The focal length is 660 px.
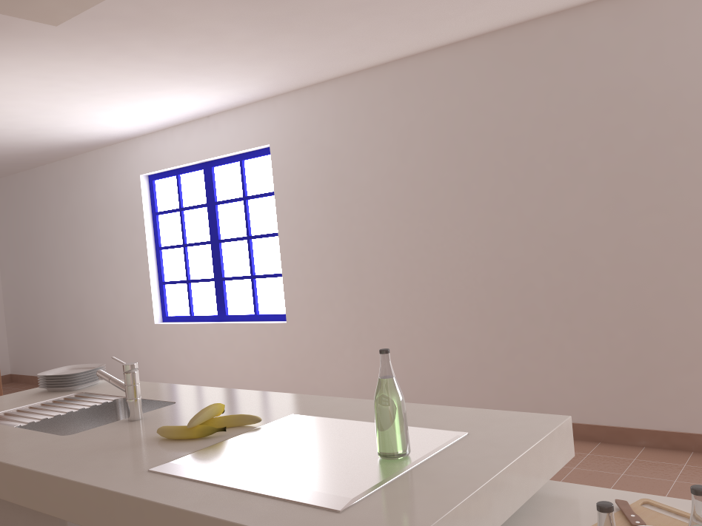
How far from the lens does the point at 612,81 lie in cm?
365

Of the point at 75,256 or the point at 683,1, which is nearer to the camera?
the point at 683,1

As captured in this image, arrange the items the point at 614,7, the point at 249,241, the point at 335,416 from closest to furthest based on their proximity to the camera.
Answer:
the point at 335,416 → the point at 614,7 → the point at 249,241

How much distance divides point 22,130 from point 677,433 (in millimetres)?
5304

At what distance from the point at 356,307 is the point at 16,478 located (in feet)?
10.9

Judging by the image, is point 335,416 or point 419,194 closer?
point 335,416

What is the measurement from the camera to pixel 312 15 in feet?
11.3

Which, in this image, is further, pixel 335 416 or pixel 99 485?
pixel 335 416

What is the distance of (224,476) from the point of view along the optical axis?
137cm

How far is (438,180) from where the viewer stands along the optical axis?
4.34 m

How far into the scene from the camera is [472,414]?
170cm

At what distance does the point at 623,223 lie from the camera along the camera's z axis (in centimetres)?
367

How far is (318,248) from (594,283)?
2.05 meters

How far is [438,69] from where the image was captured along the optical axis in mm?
4281

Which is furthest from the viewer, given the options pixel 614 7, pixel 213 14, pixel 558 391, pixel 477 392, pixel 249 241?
pixel 249 241

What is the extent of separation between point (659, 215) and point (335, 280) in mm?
2273

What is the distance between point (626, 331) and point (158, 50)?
311 cm

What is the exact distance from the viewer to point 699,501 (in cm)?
92

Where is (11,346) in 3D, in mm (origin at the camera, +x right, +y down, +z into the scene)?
(-4176, 1029, 8022)

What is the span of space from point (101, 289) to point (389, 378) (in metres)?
6.01

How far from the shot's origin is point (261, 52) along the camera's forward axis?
3.99m

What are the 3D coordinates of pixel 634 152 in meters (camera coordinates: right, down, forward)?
(1.55, -0.61, 3.61)

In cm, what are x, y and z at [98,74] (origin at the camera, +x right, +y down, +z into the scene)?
(-159, -119, 411)
